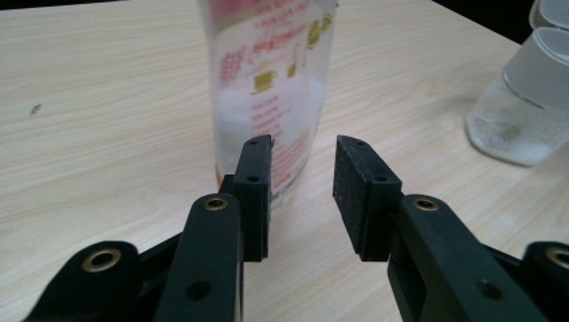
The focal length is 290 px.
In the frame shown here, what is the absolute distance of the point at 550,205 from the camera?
26.1 cm

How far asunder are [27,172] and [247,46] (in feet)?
0.70

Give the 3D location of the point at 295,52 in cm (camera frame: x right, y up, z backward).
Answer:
(0.5, 4.7, -12.6)

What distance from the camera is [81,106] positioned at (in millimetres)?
267

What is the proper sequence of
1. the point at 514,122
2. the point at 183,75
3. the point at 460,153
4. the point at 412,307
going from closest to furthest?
1. the point at 412,307
2. the point at 514,122
3. the point at 460,153
4. the point at 183,75

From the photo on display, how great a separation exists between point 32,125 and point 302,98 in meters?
0.24

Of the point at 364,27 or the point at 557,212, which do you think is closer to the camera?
the point at 557,212

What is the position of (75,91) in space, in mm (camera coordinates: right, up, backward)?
(-201, 67, -278)

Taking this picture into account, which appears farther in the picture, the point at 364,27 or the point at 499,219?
the point at 364,27

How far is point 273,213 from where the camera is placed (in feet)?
0.72

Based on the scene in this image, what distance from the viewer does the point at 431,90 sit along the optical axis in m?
0.36

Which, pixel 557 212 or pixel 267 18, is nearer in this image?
pixel 267 18

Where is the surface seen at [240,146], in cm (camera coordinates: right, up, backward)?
(-2.1, 0.7, -13.8)

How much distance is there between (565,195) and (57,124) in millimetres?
466

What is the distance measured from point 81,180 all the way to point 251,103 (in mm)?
171

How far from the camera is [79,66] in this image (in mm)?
305

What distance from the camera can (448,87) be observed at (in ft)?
1.23

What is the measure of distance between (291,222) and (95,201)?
141 mm

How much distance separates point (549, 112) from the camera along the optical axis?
9.58 inches

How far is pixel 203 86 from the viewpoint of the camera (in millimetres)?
310

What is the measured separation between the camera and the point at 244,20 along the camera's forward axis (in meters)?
0.10

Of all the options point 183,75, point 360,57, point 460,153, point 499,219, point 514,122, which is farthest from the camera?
point 360,57

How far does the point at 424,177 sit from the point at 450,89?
17.8 centimetres
